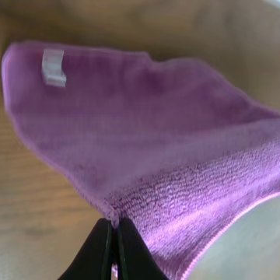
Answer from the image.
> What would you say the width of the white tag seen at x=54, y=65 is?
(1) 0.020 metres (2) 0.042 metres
(1) 0.020 metres
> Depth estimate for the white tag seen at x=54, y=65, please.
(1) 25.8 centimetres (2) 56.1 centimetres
(1) 25.8 centimetres
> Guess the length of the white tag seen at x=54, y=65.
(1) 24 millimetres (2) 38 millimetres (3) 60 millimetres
(2) 38 millimetres
